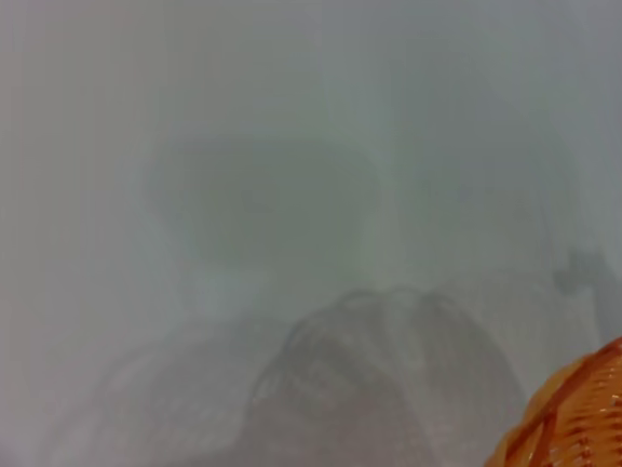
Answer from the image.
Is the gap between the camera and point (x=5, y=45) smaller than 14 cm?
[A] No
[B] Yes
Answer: A
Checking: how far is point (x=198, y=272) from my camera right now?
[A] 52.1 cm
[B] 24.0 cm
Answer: B
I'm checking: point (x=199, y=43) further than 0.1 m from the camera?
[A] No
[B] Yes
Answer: B
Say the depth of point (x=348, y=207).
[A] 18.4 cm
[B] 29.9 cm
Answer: B
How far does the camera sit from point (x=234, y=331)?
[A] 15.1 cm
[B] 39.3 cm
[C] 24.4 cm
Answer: C
